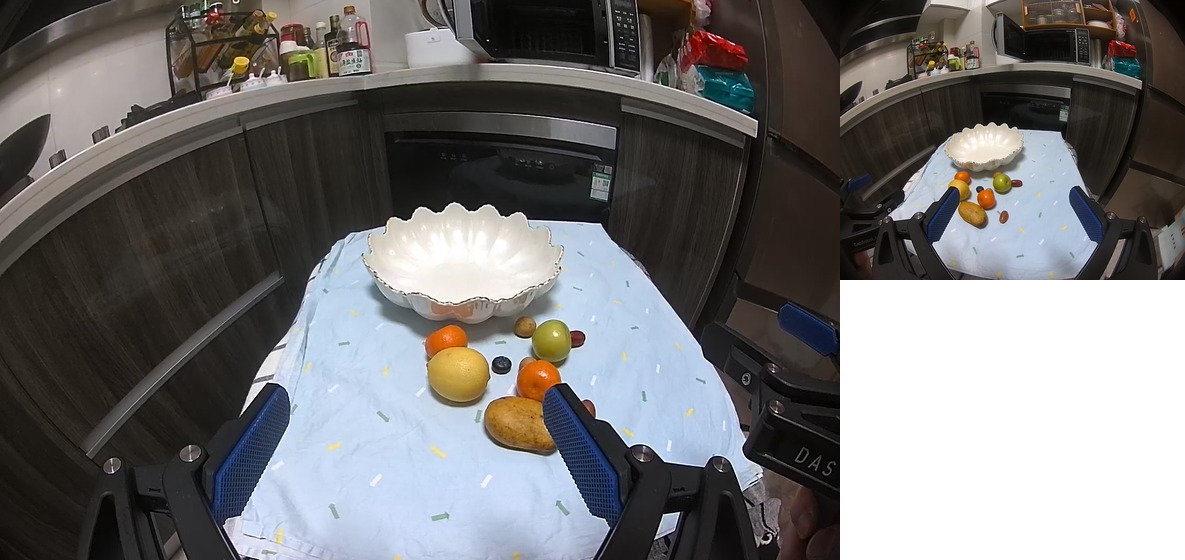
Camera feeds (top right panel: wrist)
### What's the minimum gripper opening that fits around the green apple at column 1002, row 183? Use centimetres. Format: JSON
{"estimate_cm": 4.6}

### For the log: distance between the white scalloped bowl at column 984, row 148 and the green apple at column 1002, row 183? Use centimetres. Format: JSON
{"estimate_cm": 23.5}

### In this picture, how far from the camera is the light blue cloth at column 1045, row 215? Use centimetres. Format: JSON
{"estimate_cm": 26.8}

